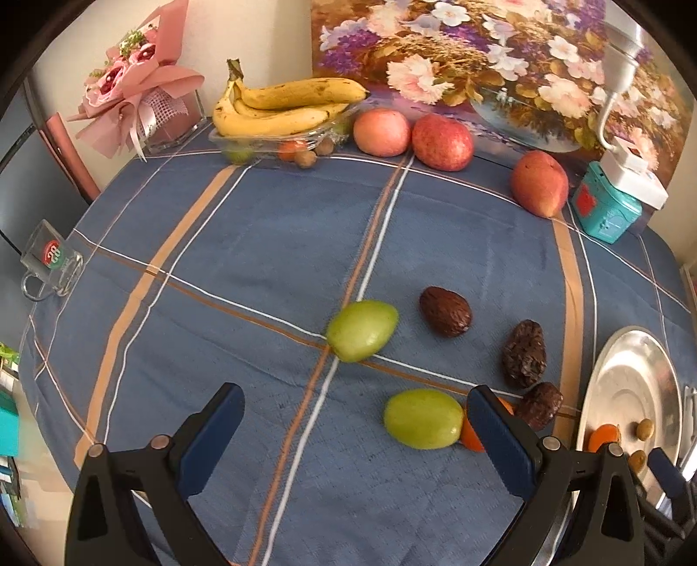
Operator: Would a coin placed midway between the dark wrinkled date near [523, 356] and the green fruit near [364, 327] be on the left of the green fruit near [364, 327] in the photo?
Robot: no
Operator: If a crop box centered on the dark wrinkled date near [523, 356] were slid until it was centered on the green fruit near [364, 327], would it slide left or right?
Robot: left
